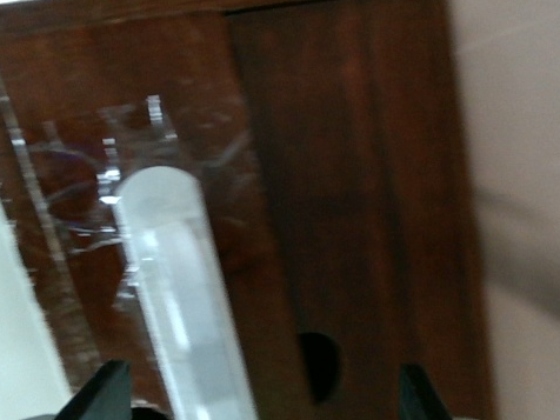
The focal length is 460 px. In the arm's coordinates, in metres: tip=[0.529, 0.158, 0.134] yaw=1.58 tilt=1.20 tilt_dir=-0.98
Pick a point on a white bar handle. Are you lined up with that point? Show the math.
White bar handle: pixel (191, 312)
Spot straight below the gripper: (544, 225)
Gap right in the picture ≈ -0.019 m
Gap up in the picture ≈ 0.008 m (measured parallel to the ground, though from here the point appears below the landing spot)
Picture right, in the arm's axes = (cos(yaw), sin(yaw)) = (cos(1.58), sin(1.58)) = (-0.009, 1.000)
Picture up, in the arm's axes = (-sin(yaw), cos(yaw)) = (-1.000, -0.009)
Move = gap right × picture right + gap up × picture up = -0.019 × (-0.009, 1.000) + 0.008 × (-1.000, -0.009) = (-0.008, -0.019) m
New position = tip + move = (0.529, 0.158) + (-0.008, -0.019) = (0.521, 0.139) m
Length of the move = √((-0.008)² + (-0.019)²) = 0.021 m
Lined up (within 0.02 m)? 0.021 ≥ 0.02, so no
